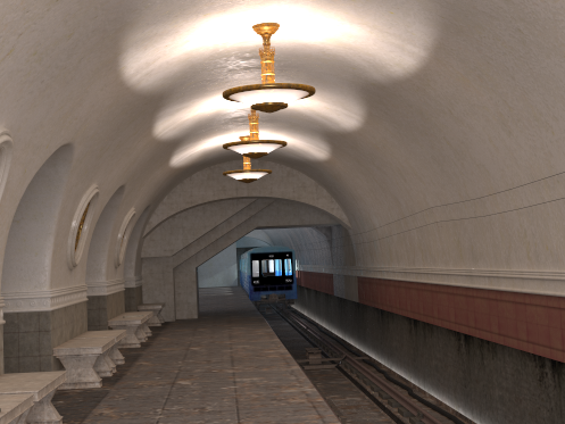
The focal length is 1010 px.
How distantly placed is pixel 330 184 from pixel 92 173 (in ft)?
36.4

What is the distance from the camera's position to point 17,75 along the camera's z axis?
7.71 metres

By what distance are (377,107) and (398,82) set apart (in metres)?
1.83

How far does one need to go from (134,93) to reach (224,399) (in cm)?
370

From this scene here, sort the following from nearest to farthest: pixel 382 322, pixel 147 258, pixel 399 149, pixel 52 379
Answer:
pixel 52 379, pixel 399 149, pixel 382 322, pixel 147 258

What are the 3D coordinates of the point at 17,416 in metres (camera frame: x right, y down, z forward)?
(-1.92, 1.48, 7.33)

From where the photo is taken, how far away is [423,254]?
1727 centimetres

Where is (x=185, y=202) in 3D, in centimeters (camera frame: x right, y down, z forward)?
(-241, -23, 2507)

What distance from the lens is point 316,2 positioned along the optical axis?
32.5 ft

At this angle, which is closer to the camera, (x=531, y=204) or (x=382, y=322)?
(x=531, y=204)

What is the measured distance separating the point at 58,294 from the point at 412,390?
7789 millimetres

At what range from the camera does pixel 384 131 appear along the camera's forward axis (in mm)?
15023

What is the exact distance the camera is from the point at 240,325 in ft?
77.0

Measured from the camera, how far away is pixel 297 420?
934 centimetres

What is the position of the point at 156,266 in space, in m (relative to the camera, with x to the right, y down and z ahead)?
(-3.33, 1.43, 26.58)

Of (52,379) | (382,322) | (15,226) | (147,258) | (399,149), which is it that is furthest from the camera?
(147,258)

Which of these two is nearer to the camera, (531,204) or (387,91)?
(531,204)

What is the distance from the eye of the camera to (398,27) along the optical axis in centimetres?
1009

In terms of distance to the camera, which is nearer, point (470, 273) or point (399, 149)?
point (470, 273)

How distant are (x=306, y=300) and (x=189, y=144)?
25.4 metres

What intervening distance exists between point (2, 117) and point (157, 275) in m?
18.7

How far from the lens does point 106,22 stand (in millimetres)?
8461

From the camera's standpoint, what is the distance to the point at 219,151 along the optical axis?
73.9 ft
